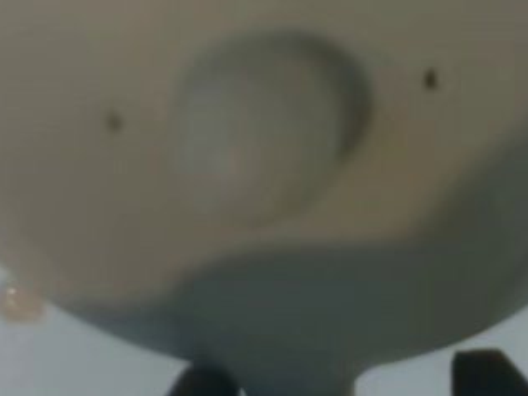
the round knob at (273, 109) width across: 17 millimeters
